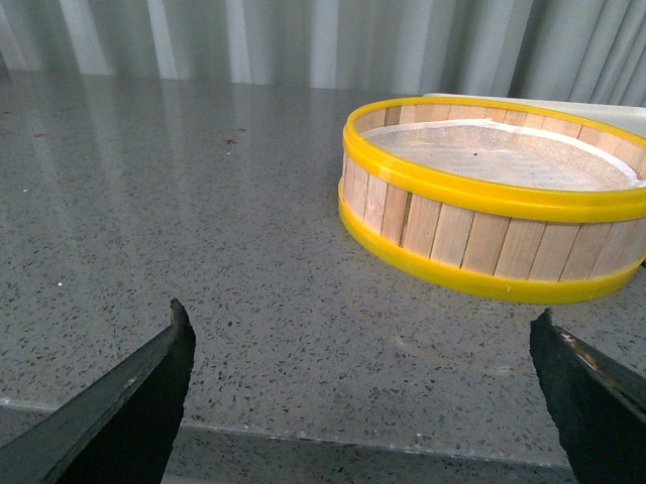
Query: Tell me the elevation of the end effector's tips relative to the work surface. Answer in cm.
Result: 7.1
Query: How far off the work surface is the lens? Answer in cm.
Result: 14.2
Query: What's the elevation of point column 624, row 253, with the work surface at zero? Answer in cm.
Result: 2.9
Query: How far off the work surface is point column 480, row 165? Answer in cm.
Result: 3.0
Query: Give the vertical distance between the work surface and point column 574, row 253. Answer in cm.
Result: 3.3
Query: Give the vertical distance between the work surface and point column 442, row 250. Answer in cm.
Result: 2.3
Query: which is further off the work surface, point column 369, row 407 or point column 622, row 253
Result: point column 622, row 253
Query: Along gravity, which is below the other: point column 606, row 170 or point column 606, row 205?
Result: point column 606, row 170
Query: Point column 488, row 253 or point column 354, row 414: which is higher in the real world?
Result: point column 488, row 253
